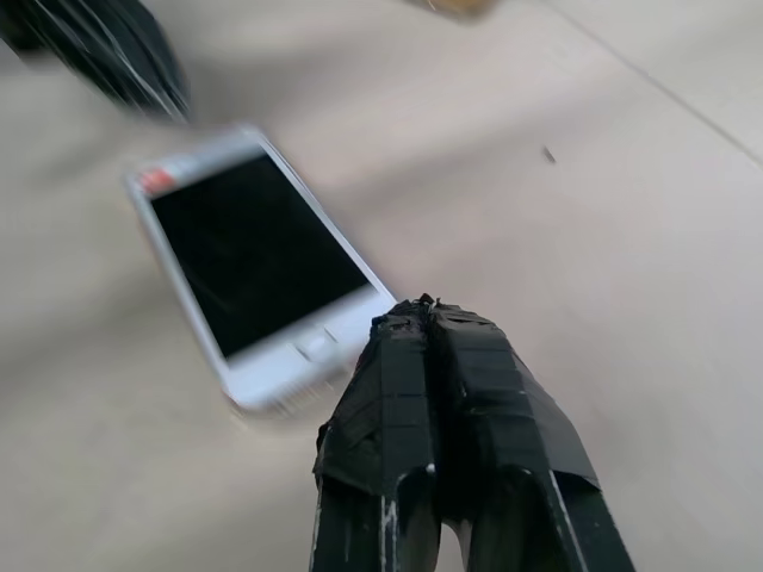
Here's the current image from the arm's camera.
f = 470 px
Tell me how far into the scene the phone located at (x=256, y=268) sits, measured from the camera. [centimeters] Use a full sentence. The distance from the camera to the phone located at (x=256, y=268) is 16.5 centimeters.
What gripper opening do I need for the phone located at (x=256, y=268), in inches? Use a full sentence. The phone located at (x=256, y=268) is approximately 2.4 inches in width.
